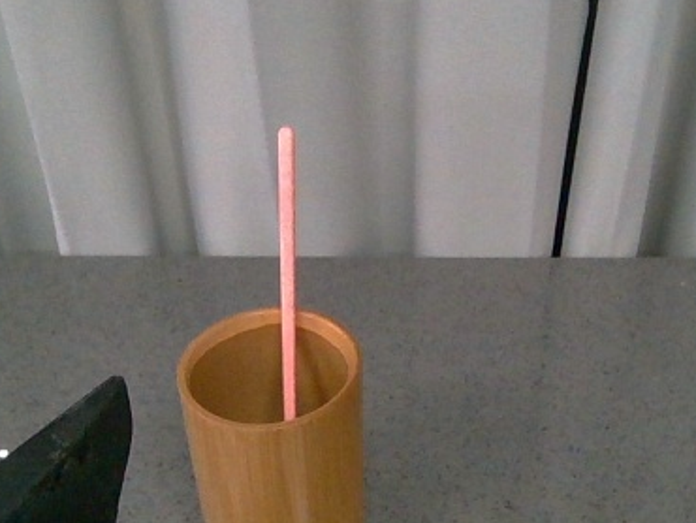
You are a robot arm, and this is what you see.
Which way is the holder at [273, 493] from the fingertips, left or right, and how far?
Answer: 4.7 centimeters to the left.
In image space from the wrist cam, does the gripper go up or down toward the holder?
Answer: Down.
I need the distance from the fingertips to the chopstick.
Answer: 25.9 centimeters.
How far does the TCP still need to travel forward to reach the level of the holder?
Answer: 14.2 centimeters.
